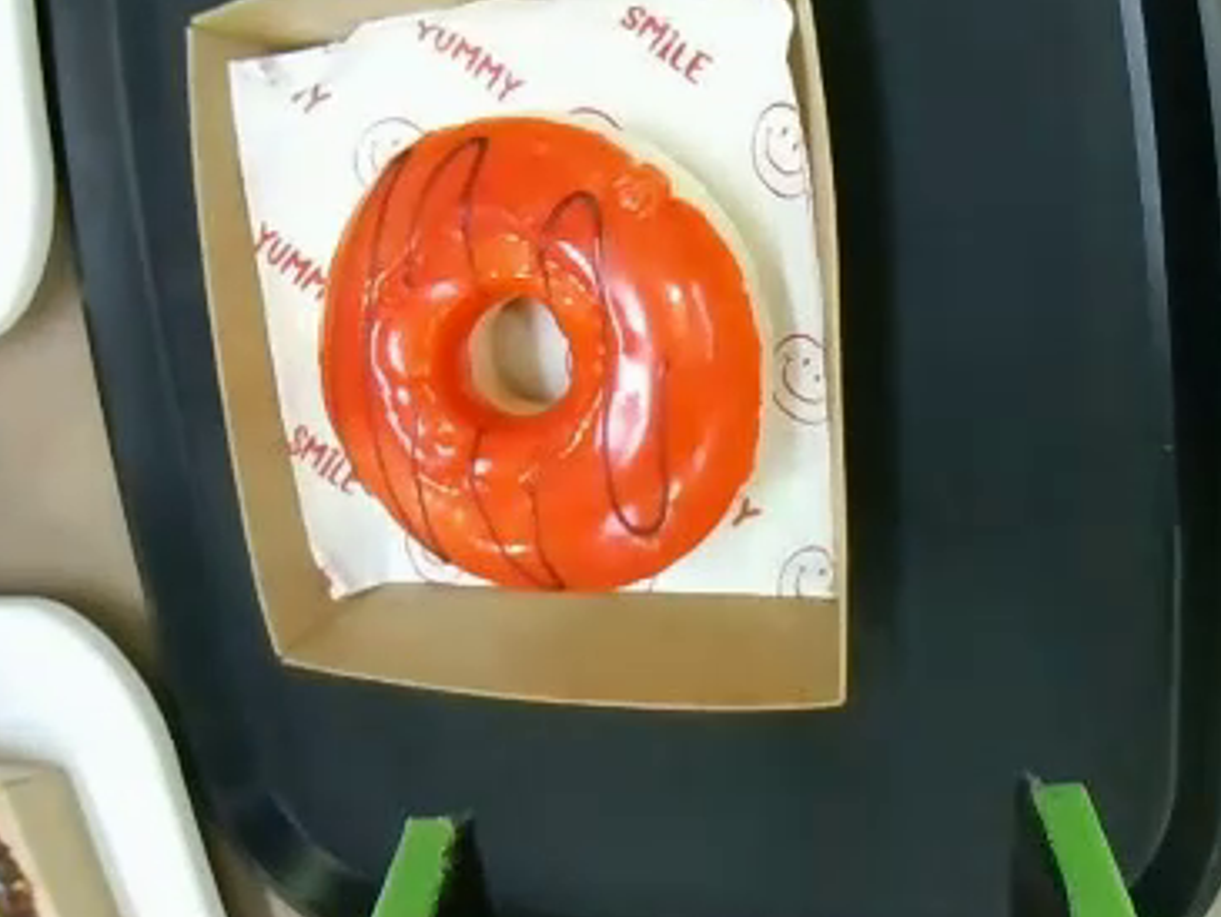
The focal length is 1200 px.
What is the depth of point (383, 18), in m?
0.238
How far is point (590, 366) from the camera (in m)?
0.217
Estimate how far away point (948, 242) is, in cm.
22.6
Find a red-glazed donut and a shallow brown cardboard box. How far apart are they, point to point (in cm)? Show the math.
Red-glazed donut: pixel (590, 490), depth ≈ 22.5 cm
Shallow brown cardboard box: pixel (730, 654), depth ≈ 24.4 cm
Difference in the image plane ≈ 4.2 cm
Depth difference = 24.4 - 22.5 = 1.9 cm
Distance = √(difference in the image plane² + depth difference²) = √(4.2² + 1.9²) = 4.6 cm
